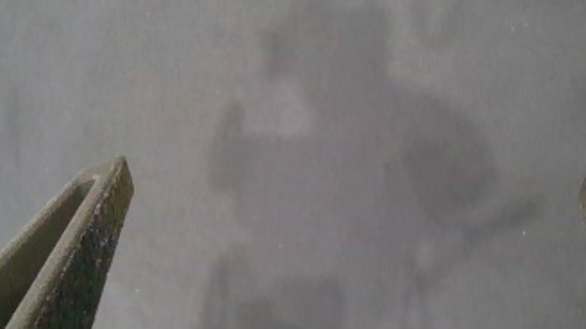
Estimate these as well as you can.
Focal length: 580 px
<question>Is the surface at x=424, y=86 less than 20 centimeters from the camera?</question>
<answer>no</answer>
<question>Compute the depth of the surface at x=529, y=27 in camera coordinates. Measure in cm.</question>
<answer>28 centimeters</answer>
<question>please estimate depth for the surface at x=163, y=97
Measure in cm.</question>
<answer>30 centimeters</answer>
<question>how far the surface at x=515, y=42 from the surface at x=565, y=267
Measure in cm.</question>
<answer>12 centimeters</answer>
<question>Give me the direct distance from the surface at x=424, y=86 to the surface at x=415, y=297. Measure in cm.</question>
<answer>12 centimeters</answer>
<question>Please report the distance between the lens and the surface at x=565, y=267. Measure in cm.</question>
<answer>31 centimeters</answer>
